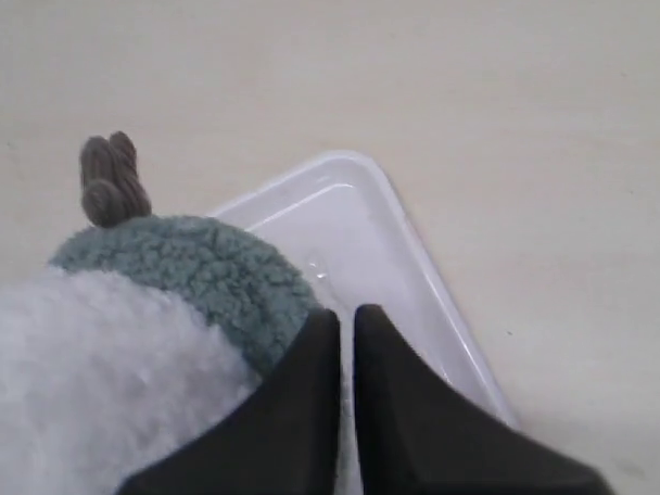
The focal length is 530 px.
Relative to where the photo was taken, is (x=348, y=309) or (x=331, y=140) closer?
(x=348, y=309)

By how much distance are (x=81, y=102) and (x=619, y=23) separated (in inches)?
14.37

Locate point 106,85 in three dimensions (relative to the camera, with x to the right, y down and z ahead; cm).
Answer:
(-16.7, -12.2, 39.7)

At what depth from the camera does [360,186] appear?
1.037 ft

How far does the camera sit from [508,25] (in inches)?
12.84

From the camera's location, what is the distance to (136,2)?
1.352ft

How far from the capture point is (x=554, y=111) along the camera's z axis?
303mm

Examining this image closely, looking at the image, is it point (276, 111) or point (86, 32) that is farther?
point (86, 32)

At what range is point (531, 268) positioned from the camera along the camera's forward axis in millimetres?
282

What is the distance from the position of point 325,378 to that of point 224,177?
0.277m

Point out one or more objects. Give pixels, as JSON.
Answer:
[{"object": "scarf", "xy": [197, 269]}, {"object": "white plush", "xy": [77, 385]}]

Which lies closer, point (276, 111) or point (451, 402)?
point (451, 402)

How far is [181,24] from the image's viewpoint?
1.294ft

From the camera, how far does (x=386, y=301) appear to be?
0.293m

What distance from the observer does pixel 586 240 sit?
0.279 m

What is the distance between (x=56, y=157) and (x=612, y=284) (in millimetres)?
369

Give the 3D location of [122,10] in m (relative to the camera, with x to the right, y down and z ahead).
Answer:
(-0.163, -0.186, 0.414)

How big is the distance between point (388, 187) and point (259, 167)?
3.44 inches
